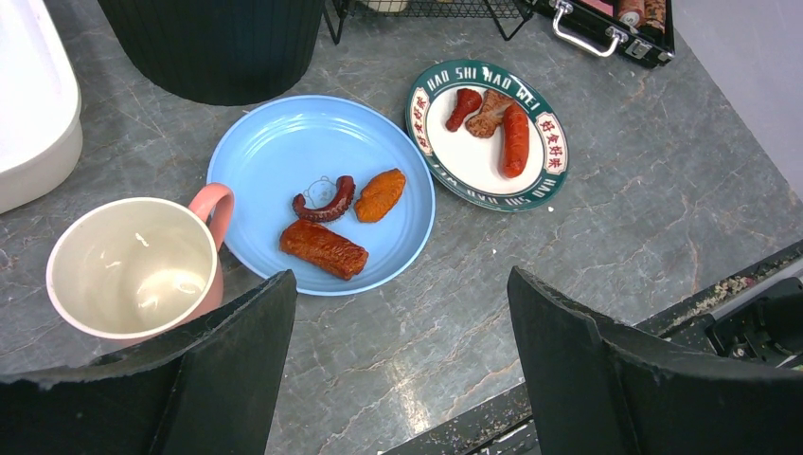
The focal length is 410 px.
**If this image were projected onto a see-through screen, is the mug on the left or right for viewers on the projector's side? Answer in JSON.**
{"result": "left"}

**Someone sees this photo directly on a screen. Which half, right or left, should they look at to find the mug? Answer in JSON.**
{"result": "left"}

